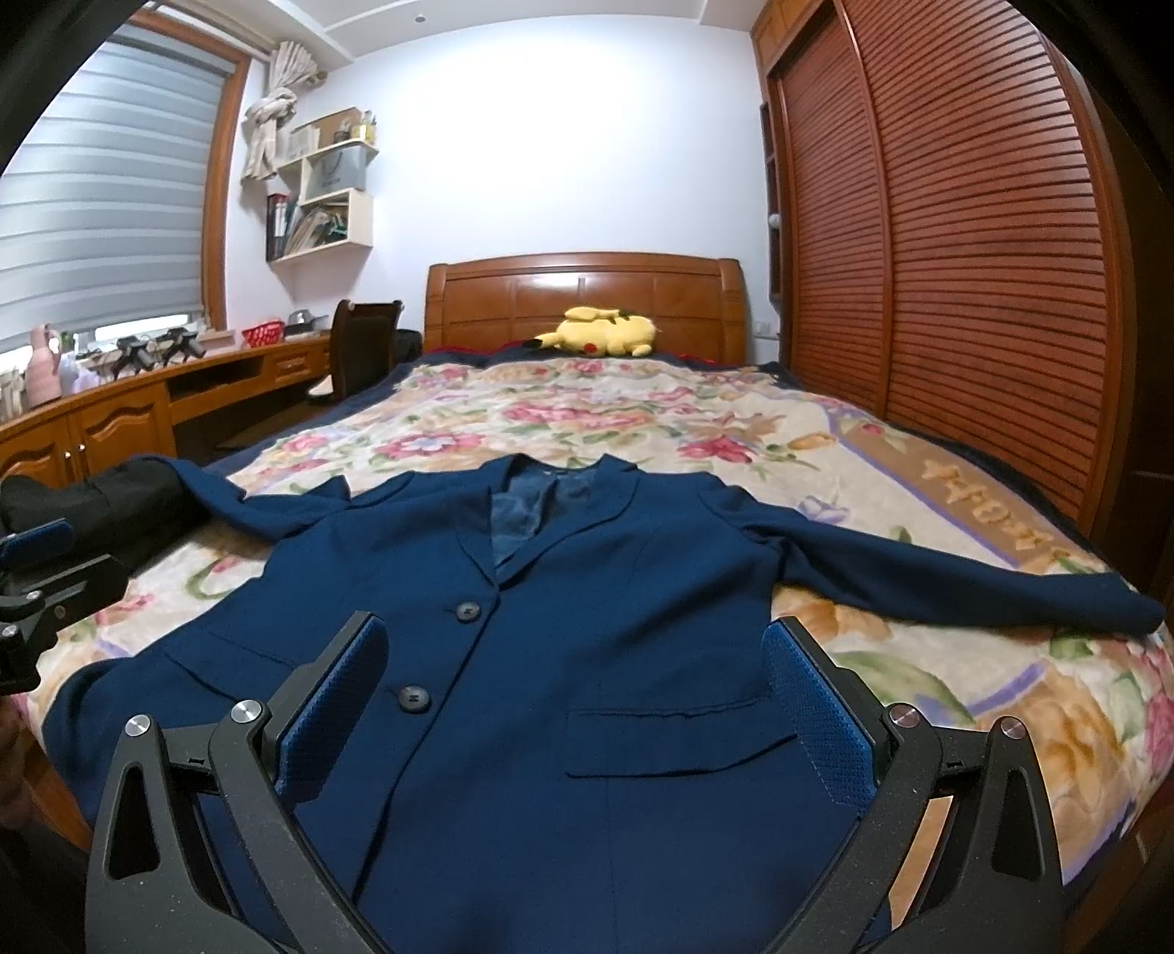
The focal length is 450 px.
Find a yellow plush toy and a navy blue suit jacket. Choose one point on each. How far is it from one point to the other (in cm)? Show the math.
Yellow plush toy: at (602, 332), depth ≈ 169.1 cm
Navy blue suit jacket: at (572, 588), depth ≈ 35.9 cm
Gap in the image plane ≈ 69.0 cm
Depth gap = 169.1 − 35.9 = 133.2 cm
Distance = √(gap in the image plane² + depth gap²) = √(69.0² + 133.2²) = 150.0 cm
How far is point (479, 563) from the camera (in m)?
0.401
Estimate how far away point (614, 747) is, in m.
0.198
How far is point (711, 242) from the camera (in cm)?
181.5
